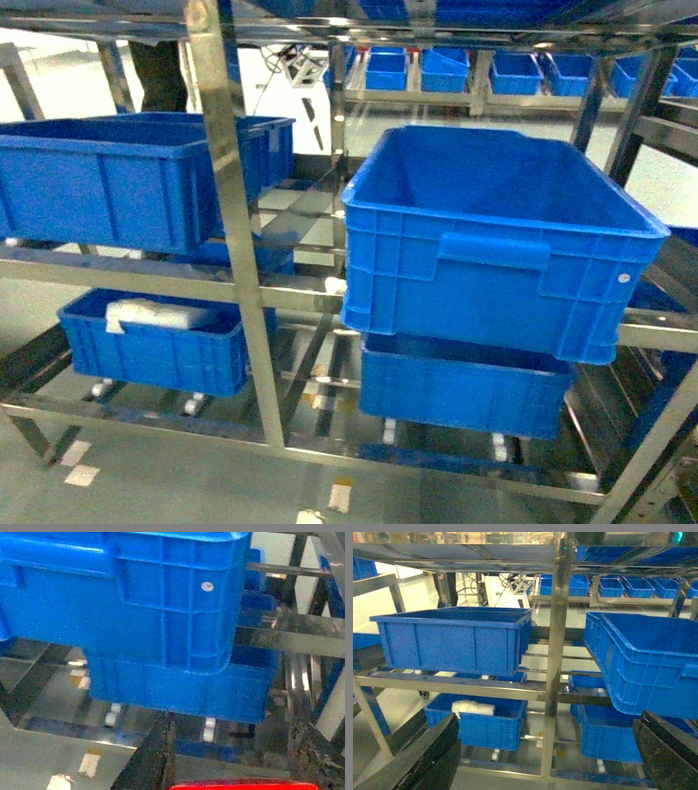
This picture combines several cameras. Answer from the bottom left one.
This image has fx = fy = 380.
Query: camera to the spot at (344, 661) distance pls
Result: Depth: 20.8 inches.
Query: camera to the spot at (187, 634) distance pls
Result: Depth: 14.7 inches.
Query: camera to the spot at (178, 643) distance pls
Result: Depth: 15.3 inches.
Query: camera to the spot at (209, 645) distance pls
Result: Depth: 15.1 inches.
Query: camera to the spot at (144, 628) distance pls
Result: Depth: 15.2 inches.
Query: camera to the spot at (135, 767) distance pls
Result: Depth: 3.0 inches.
